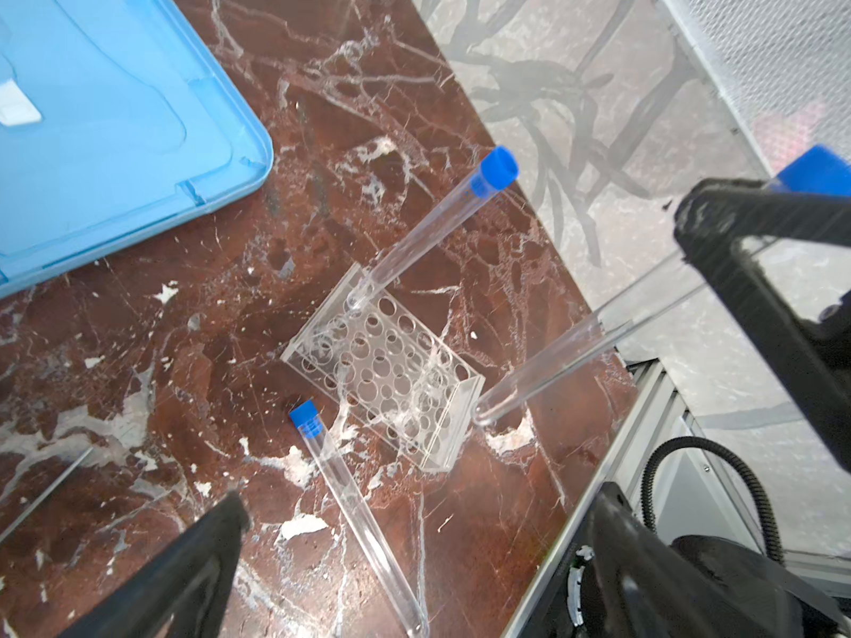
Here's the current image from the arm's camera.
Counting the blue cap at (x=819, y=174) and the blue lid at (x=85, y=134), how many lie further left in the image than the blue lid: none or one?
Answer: none
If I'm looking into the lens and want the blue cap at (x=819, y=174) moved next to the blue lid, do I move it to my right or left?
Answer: right
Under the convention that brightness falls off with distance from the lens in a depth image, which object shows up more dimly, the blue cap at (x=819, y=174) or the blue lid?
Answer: the blue lid
